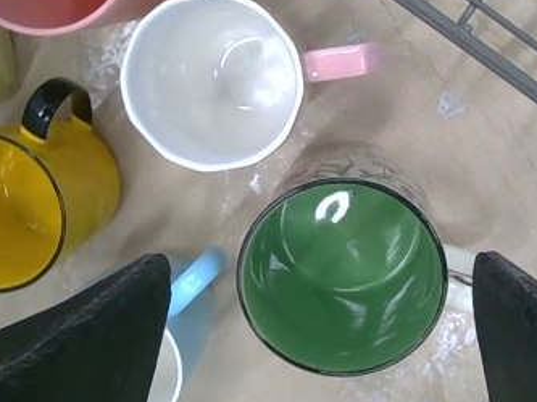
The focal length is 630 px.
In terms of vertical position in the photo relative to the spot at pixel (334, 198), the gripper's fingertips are further down.
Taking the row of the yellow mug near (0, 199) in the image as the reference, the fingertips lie below it.
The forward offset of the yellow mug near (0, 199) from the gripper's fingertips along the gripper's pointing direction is 0.173 m.
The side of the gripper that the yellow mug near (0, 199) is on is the left.
